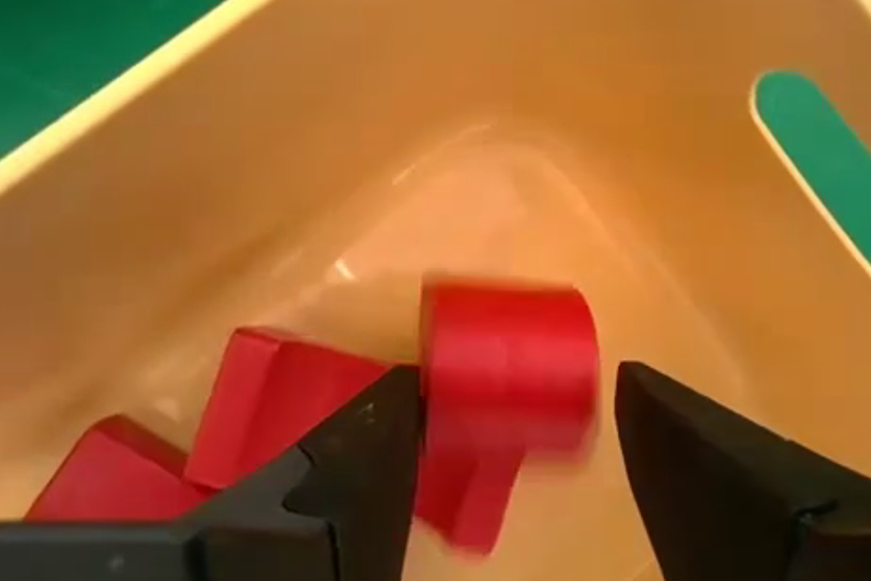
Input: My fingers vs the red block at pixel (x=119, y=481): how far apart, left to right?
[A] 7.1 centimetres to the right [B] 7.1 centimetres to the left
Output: B
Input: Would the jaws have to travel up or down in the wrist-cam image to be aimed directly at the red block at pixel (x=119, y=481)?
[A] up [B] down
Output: B
